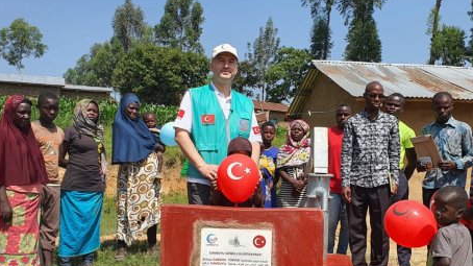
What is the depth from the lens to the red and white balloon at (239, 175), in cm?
302.0
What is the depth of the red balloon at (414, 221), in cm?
305.3
